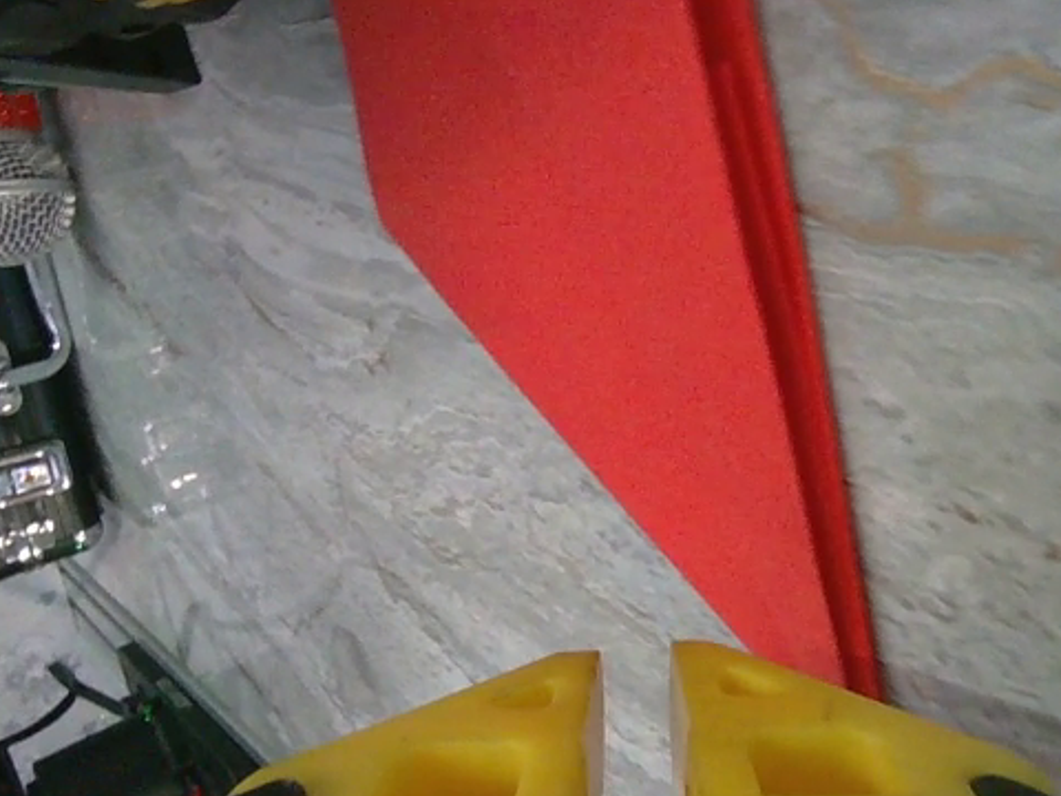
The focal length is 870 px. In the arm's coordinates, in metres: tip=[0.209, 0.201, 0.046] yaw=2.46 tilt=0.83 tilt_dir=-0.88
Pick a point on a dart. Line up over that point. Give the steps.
Dart: at (582, 206)
Spot straight below the gripper: (805, 582)
Gap right in the picture ≈ -0.039 m
Gap up in the picture ≈ 0.045 m
Picture right, in the arm's axes = (cos(yaw), sin(yaw)) = (cos(2.46), sin(2.46)) = (-0.777, 0.630)
Picture up, in the arm's axes = (-sin(yaw), cos(yaw)) = (-0.630, -0.777)
Move = gap right × picture right + gap up × picture up = -0.039 × (-0.777, 0.630) + 0.045 × (-0.630, -0.777) = (0.002, -0.060) m
Target = tip + move = (0.209, 0.201) + (0.002, -0.060) = (0.211, 0.141) m
Length of the move = √(0.002² + (-0.060)²) = 0.060 m
Lined up before moving (within 0.02 m)? 0.060 ≥ 0.02, so no
